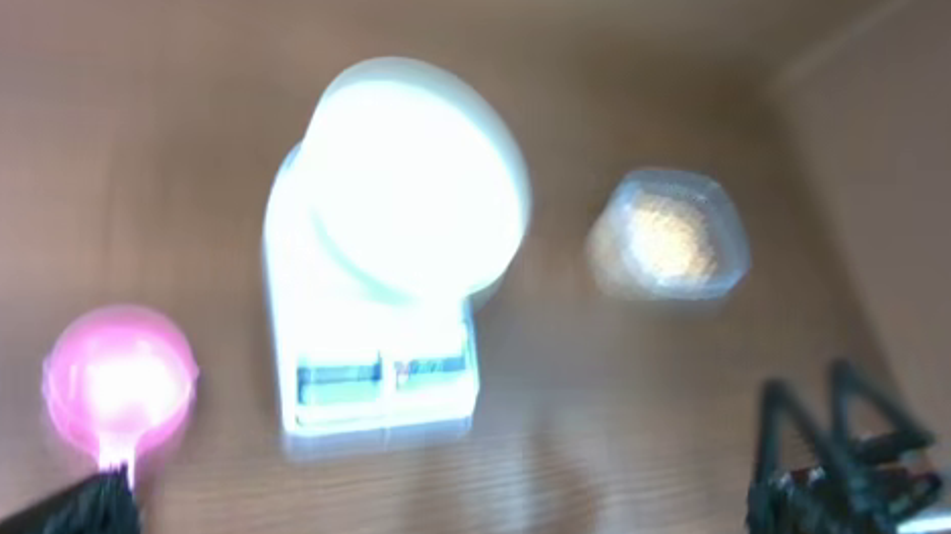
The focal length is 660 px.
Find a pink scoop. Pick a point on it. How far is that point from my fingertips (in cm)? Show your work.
Where the fingertips would meet: pixel (452, 511), depth ≈ 9.5 cm
Pink scoop: pixel (120, 370), depth ≈ 38.1 cm
Ahead = object depth - fingertip depth = 38.1 - 9.5 = 28.6 cm
Right of the fingertips ≈ -19.5 cm
Down from the fingertips ≈ 2.0 cm
Straight-line distance = √(ahead² + right² + down²) = √(28.6² + (-19.5)² + 2.0²) = 34.7 cm
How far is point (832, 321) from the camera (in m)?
0.835
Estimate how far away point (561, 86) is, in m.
0.707
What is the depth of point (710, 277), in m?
0.642
